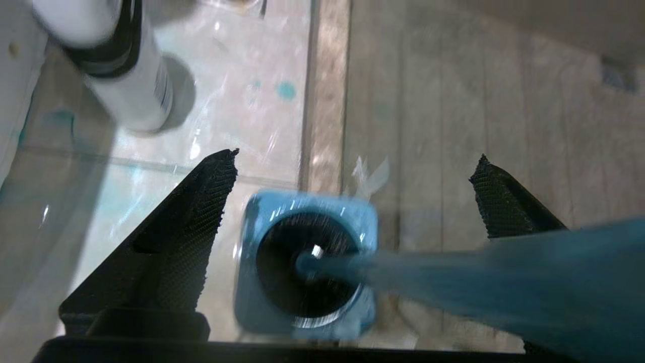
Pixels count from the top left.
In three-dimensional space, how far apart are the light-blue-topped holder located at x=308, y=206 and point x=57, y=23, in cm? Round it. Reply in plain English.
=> Between the light-blue-topped holder located at x=308, y=206 and point x=57, y=23, the distance is 20 cm.
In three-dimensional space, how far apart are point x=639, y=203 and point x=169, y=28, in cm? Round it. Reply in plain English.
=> Between point x=639, y=203 and point x=169, y=28, the distance is 83 cm.
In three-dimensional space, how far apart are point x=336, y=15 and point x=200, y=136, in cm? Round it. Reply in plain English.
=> Between point x=336, y=15 and point x=200, y=136, the distance is 24 cm.
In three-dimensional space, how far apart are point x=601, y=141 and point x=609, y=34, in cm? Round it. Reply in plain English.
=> Between point x=601, y=141 and point x=609, y=34, the distance is 20 cm.
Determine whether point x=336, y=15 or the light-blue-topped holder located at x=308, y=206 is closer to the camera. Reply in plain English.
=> Comparing point x=336, y=15 and the light-blue-topped holder located at x=308, y=206, the smaller distance from the camera belongs to the light-blue-topped holder located at x=308, y=206.
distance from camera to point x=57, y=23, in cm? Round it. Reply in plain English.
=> Measured from the camera, point x=57, y=23 is 20 cm away.
